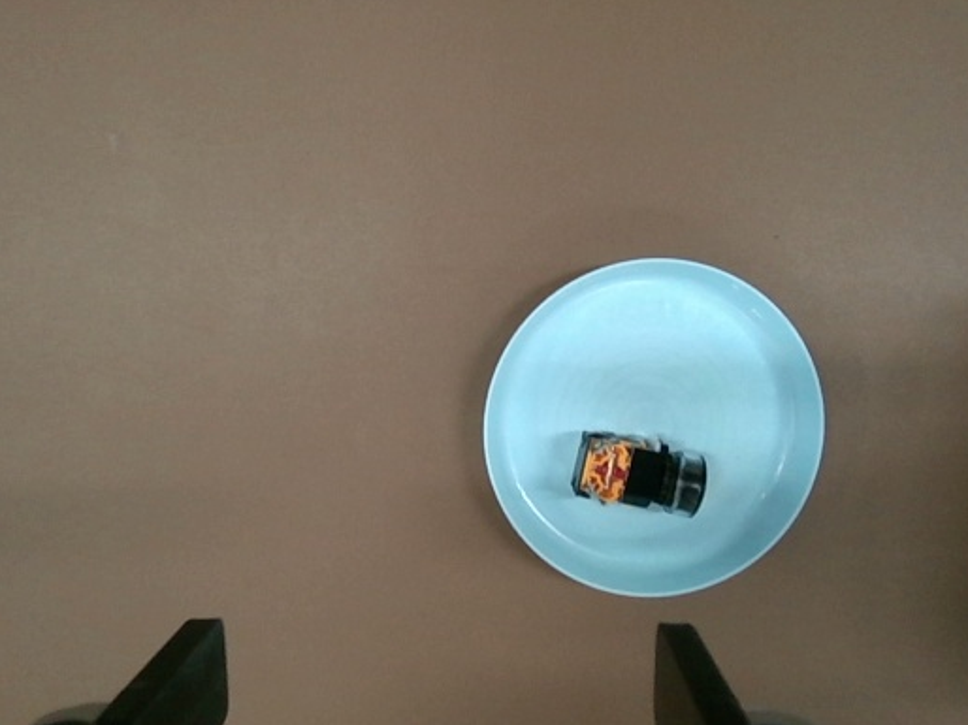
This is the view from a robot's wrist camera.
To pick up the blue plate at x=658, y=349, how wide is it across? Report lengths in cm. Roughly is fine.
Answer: Approx. 19 cm
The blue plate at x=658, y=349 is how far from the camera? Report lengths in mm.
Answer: Approx. 407 mm
